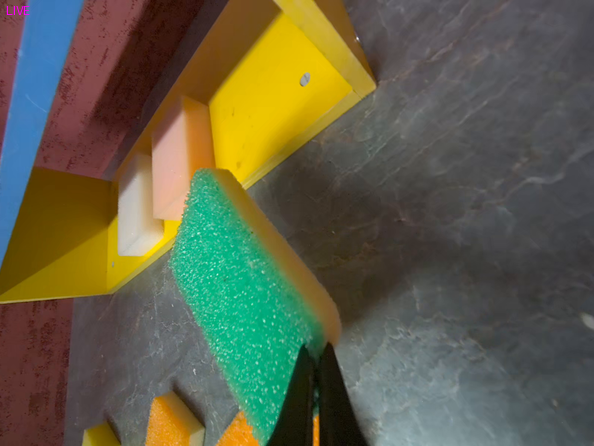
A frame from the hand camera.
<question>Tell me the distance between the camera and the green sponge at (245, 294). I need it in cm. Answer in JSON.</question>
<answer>{"value_cm": 11.7}</answer>
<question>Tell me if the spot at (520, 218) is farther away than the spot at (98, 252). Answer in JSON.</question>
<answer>{"value": false}</answer>
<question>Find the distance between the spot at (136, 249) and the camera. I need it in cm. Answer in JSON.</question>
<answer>{"value_cm": 32.0}</answer>
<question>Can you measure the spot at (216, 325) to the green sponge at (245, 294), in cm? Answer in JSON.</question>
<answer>{"value_cm": 3.2}</answer>
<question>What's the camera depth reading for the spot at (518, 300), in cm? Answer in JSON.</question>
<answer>{"value_cm": 10.3}</answer>
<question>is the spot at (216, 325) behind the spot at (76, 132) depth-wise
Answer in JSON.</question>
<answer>{"value": false}</answer>
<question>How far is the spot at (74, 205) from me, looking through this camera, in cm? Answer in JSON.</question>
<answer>{"value_cm": 44.4}</answer>
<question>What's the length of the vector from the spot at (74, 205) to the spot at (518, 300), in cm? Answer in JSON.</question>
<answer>{"value_cm": 58.3}</answer>
